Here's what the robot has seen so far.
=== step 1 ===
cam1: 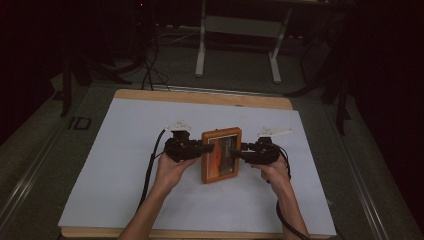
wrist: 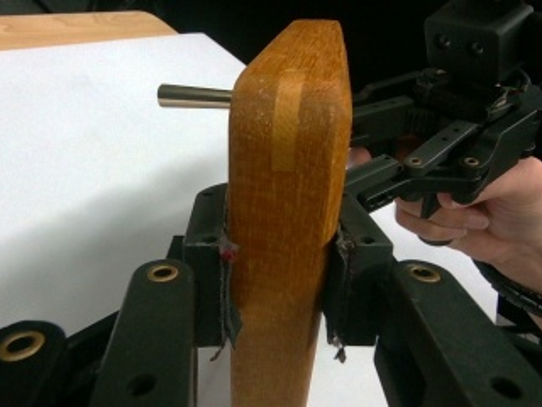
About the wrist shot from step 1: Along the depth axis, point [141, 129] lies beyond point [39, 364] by 27.6 cm.
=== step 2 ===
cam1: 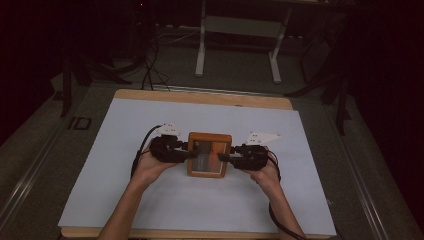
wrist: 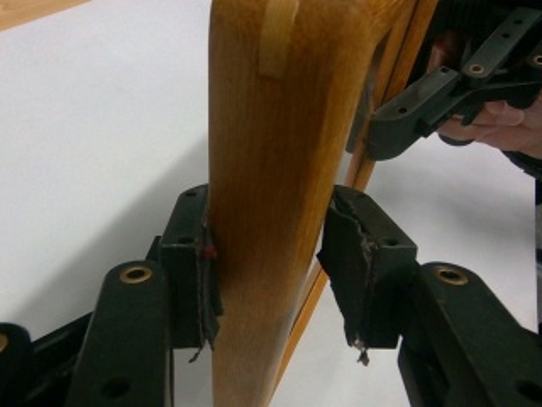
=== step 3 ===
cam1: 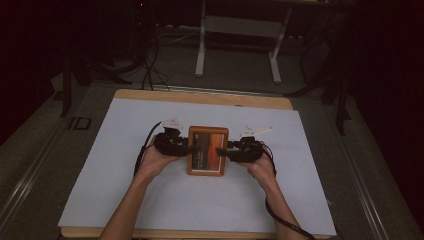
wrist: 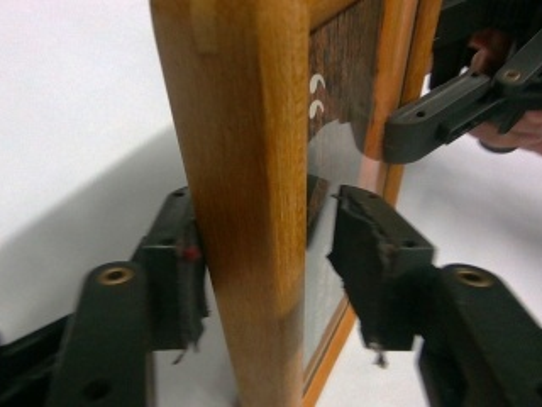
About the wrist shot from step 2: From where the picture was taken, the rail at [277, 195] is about 6.7 cm away.
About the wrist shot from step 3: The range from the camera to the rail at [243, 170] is 6.4 cm.
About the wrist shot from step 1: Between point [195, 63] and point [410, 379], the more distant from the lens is point [195, 63].
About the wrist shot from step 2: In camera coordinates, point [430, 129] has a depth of 15.6 cm.
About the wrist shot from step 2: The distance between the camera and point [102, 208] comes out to 23.3 cm.
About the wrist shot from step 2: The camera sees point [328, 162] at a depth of 6.5 cm.
